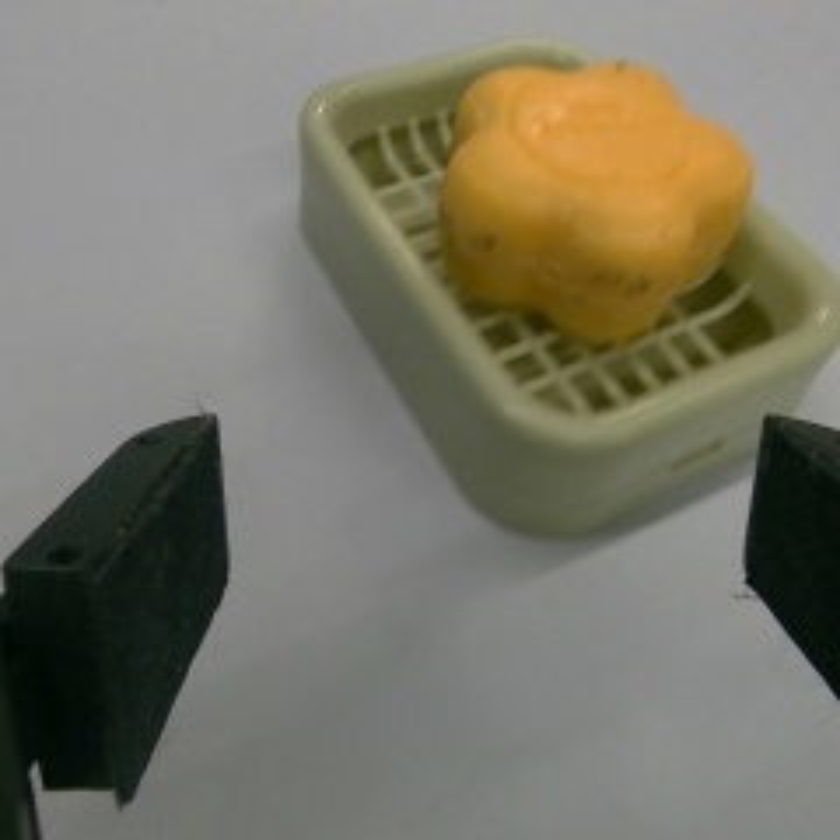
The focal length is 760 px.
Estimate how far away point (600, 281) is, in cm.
14.4
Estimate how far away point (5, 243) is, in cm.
19.8
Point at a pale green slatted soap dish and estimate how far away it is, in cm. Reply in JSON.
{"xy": [568, 428], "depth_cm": 13.5}
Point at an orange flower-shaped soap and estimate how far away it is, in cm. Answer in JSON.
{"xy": [600, 180], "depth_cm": 14.1}
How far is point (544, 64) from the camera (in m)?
0.205
